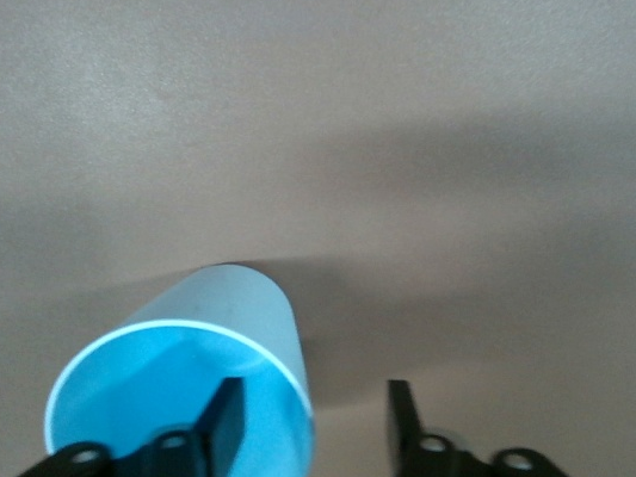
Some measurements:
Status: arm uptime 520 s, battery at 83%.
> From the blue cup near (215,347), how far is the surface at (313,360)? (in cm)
4.6 cm
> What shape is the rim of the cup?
The rim of the cup is round.
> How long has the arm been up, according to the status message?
The arm has been up for 520 s.
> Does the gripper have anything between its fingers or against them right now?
One finger overlaps the blue cup's opening
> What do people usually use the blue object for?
Drinking
